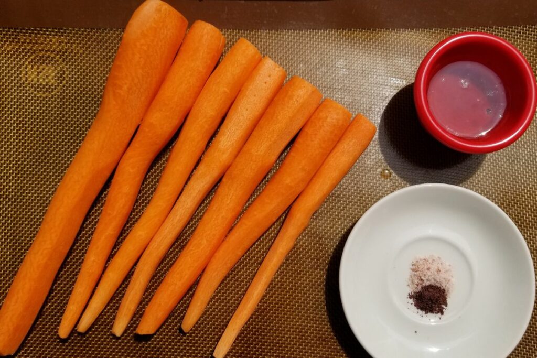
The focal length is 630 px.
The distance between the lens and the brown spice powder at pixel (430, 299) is 15.1 inches.
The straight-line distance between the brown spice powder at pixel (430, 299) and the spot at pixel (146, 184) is 7.4 inches.
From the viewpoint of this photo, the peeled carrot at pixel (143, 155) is 15.0 inches away.
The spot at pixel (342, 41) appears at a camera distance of 16.3 inches.
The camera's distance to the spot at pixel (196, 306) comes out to 15.1 inches.
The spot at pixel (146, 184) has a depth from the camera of 15.7 inches.
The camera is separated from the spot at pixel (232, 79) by 14.9 inches.
